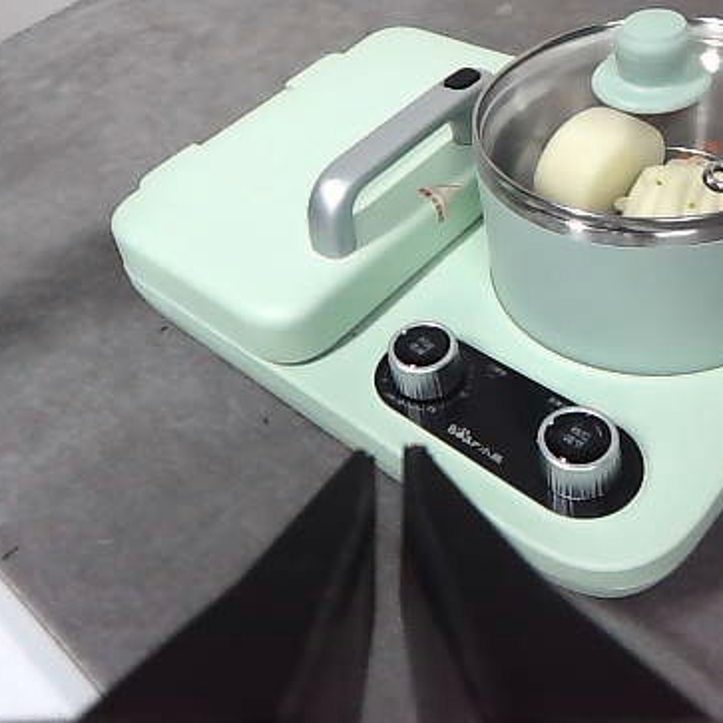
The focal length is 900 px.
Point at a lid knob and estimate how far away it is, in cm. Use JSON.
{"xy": [654, 72], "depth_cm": 37.0}
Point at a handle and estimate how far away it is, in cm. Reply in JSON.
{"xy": [451, 102], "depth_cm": 46.5}
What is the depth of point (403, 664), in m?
0.384
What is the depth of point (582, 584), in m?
0.356
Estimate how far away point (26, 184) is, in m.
0.713
